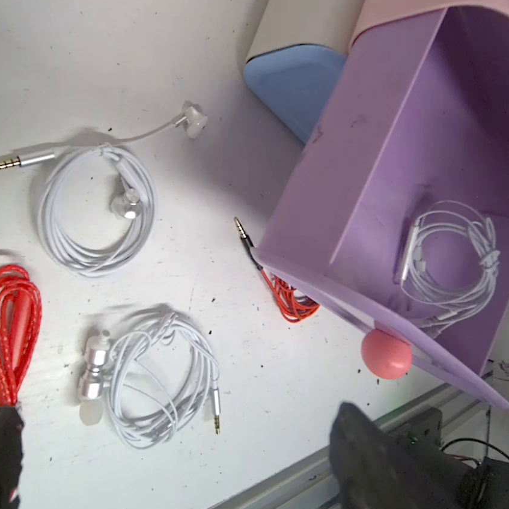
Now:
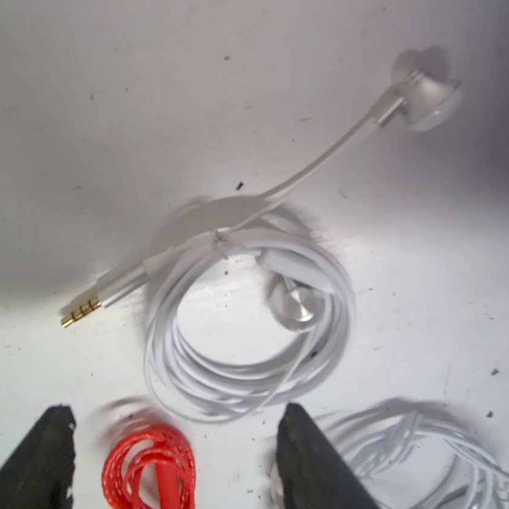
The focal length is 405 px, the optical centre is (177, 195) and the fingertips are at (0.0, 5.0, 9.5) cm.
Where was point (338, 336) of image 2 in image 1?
[143, 241]
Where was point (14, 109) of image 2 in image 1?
[9, 31]
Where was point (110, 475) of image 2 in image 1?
out of view
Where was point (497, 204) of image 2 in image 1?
[217, 193]
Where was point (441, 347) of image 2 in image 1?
[190, 272]
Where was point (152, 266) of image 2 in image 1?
[56, 152]
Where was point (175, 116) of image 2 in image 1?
[89, 78]
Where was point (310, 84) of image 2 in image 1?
[150, 94]
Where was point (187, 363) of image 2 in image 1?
[56, 229]
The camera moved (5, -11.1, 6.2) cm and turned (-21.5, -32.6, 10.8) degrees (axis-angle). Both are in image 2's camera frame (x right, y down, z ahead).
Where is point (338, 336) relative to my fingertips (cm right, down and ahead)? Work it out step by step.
Match in image 1: (143, 241)
Lens distortion: small
With the camera's turn undone = (143, 241) rotated by (21.5, 32.6, -10.8) degrees = (390, 60)
Parallax in y = 60 - 336 = -276 px
Pixels from centre = 60 - 195 = -135 px
Depth = (focal length × move down - pixels from centre × move ahead) / parallax = (405 × (-11.1) - (-135) × 6.2) / (-276) = (-4495.5 - (-837)) / (-276) = -3658.5 / (-276) = 13.3 cm
Right of the camera ≈ 5.3 cm
Down from the camera ≈ 4.3 cm
From the fingertips = (right, down, depth) - fingertips = (5.3, 4.3, 13.3) - (0.0, 5.0, 9.5) = (5.3, -0.7, 3.8) cm
Would the fingertips close on that exact spot? no
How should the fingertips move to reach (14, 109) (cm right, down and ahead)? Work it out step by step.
Match in image 1: (9, 31)
Lens distortion: small
With the camera's turn undone = (9, 31) rotated by (21.5, 32.6, -10.8) degrees = (192, -141)
Parallax in y = -141 - 109 = -250 px
Pixels from centre = -141 - 195 = -336 px
Depth = (focal length × move down - pixels from centre × move ahead) / parallax = (405 × (-11.1) - (-336) × 6.2) / (-250) = (-4495.5 - (-2083.2)) / (-250) = -2412.3 / (-250) = 9.6 cm
Right of the camera ≈ -3.9 cm
Down from the camera ≈ -1.9 cm
From the fingertips = (right, down, depth) - fingertips = (-3.9, -1.9, 9.6) - (0.0, 5.0, 9.5) = (-3.9, -6.9, 0.1) cm
Would the fingertips close on that exact spot? no
